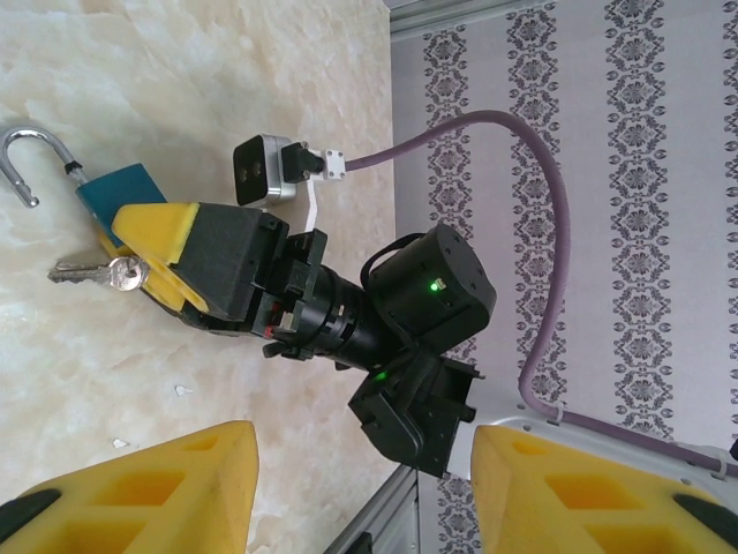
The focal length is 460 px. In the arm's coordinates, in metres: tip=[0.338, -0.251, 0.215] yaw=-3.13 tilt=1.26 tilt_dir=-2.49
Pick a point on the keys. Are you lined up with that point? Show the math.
Keys: at (110, 274)
Spot straight below the gripper: left of the image
Error right in the image ≈ 0.078 m
Error up in the image ≈ 0.058 m
Image right, in the arm's axes = (cos(yaw), sin(yaw)) = (cos(-3.13), sin(-3.13)) = (-1.000, -0.012)
Image up, in the arm's axes = (-sin(yaw), cos(yaw)) = (0.012, -1.000)
Move = error right · image right + error up · image up = 0.078 · (-1.000, -0.012) + 0.058 · (0.012, -1.000) = (-0.077, -0.059) m
Target = tip + move = (0.338, -0.251) + (-0.077, -0.059) = (0.261, -0.310) m
Length of the move = √((-0.077)² + (-0.059)²) = 0.097 m
Lined up (within 0.02 m)? 0.097 ≥ 0.02, so no
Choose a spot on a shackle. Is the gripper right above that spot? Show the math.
Shackle: at (29, 162)
Spot straight below the gripper: left of the image
Error right in the image ≈ 0.041 m
Error up in the image ≈ 0.109 m
Image right, in the arm's axes = (cos(yaw), sin(yaw)) = (cos(-3.13), sin(-3.13)) = (-1.000, -0.012)
Image up, in the arm's axes = (-sin(yaw), cos(yaw)) = (0.012, -1.000)
Move = error right · image right + error up · image up = 0.041 · (-1.000, -0.012) + 0.109 · (0.012, -1.000) = (-0.040, -0.109) m
Target = tip + move = (0.338, -0.251) + (-0.040, -0.109) = (0.298, -0.360) m
Length of the move = √((-0.040)² + (-0.109)²) = 0.116 m
Lined up (within 0.02 m)? 0.116 ≥ 0.02, so no
